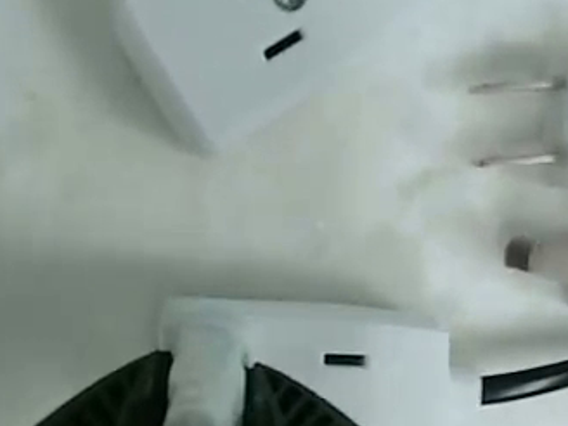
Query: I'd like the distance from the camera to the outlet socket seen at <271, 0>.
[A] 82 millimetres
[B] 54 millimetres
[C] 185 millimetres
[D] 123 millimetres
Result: [D] 123 millimetres
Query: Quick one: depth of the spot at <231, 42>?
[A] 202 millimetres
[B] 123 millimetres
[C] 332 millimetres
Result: [B] 123 millimetres
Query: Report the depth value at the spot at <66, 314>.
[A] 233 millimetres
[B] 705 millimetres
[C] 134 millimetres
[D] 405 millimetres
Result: [C] 134 millimetres
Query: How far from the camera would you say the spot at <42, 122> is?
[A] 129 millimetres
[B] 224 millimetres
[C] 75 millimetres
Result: [A] 129 millimetres
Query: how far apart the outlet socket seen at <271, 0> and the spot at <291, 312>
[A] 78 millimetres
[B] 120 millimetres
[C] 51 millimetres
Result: [C] 51 millimetres
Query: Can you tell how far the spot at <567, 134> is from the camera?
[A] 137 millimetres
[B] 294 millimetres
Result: [A] 137 millimetres
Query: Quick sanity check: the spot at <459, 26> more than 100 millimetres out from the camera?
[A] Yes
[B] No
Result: [A] Yes
